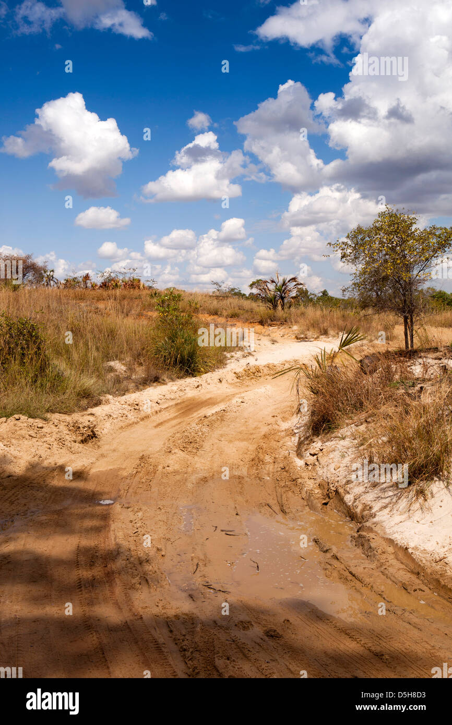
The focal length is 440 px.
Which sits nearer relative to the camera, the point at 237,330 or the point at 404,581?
the point at 404,581

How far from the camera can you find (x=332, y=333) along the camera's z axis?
1457cm

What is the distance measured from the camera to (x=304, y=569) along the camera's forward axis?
3.80 meters

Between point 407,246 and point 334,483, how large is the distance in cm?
670

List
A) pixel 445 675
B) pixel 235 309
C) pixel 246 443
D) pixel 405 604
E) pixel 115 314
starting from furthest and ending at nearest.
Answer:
1. pixel 235 309
2. pixel 115 314
3. pixel 246 443
4. pixel 405 604
5. pixel 445 675

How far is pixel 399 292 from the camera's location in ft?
34.3

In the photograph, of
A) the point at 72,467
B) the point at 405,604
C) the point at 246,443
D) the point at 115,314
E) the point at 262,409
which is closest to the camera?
the point at 405,604

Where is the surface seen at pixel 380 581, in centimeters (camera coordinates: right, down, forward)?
(125, 177, 357)

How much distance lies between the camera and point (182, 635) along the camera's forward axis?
9.24 ft

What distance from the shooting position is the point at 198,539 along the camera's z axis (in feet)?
13.9

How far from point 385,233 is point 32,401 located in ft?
27.0

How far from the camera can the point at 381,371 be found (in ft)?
22.2

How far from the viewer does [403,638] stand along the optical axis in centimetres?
289

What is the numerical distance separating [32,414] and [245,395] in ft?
13.0

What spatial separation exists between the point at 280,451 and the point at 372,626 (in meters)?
3.59

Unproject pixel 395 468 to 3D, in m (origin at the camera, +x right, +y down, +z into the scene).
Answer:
(1.79, 1.12, 4.67)

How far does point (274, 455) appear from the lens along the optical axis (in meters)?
6.45

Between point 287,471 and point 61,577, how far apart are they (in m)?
3.31

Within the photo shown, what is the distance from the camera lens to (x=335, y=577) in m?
3.66

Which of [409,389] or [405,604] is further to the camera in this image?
[409,389]

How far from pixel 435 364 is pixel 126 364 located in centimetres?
620

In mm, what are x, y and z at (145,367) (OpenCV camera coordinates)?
(-1766, 120, 9672)

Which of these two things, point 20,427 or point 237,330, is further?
point 237,330
